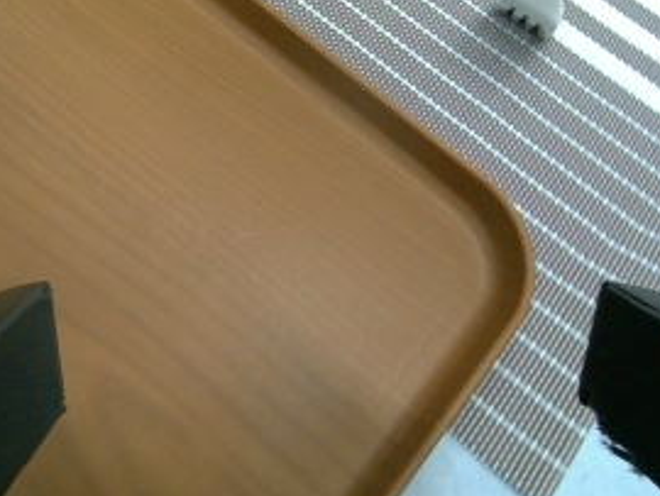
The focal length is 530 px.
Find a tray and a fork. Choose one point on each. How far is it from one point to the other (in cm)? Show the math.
Tray: at (96, 135), depth: about 16.3 cm
Fork: at (531, 3), depth: about 20.4 cm
Offset across the image: about 16.6 cm
Depth offset = 20.4 - 16.3 = 4.1 cm
Distance = sqrt(offset across the image^2 + depth offset^2) = sqrt(16.6^2 + 4.1^2) = 17.1 cm
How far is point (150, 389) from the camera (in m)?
0.141
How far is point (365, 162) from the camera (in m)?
0.171
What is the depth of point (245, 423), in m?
0.141
